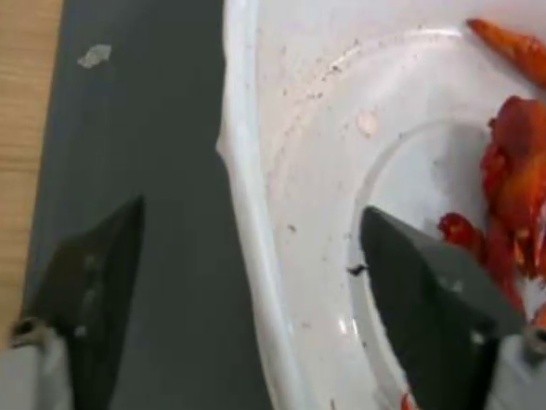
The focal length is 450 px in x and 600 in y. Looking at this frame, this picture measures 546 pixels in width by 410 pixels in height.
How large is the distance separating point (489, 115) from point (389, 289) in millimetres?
124

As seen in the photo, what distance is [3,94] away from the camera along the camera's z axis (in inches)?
7.81

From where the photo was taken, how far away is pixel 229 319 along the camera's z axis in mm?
185

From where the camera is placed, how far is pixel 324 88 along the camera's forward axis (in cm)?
19.5

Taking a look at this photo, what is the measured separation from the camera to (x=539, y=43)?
21.9cm

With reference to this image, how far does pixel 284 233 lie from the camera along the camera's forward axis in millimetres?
175

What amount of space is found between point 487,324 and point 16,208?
17.7 cm

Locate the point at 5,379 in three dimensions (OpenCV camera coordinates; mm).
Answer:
(-44, 21, 68)

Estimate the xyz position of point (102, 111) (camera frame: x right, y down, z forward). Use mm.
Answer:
(-79, -33, 204)

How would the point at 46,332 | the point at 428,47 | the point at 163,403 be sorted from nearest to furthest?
the point at 46,332 < the point at 163,403 < the point at 428,47

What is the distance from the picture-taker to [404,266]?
115 mm

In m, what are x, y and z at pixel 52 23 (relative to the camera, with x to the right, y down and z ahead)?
(-0.109, -0.068, 0.215)

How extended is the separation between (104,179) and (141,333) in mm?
54

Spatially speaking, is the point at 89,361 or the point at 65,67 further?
the point at 65,67

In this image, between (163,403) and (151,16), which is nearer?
(163,403)

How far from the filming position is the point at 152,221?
0.192m

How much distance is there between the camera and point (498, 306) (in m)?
0.096

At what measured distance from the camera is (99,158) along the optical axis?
0.643ft

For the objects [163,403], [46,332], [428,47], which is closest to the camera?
[46,332]

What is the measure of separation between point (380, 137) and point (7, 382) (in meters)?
0.165

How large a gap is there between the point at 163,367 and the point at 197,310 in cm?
2.2

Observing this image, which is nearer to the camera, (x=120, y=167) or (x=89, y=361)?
(x=89, y=361)
